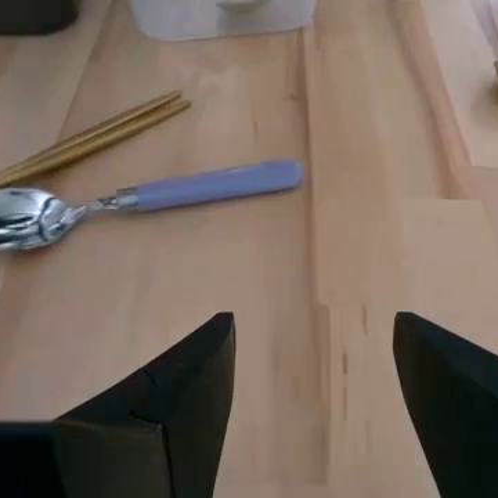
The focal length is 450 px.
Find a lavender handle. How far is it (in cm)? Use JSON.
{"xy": [269, 177], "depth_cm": 23.0}
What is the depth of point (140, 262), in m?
0.205
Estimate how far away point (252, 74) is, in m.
0.284
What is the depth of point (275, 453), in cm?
16.5
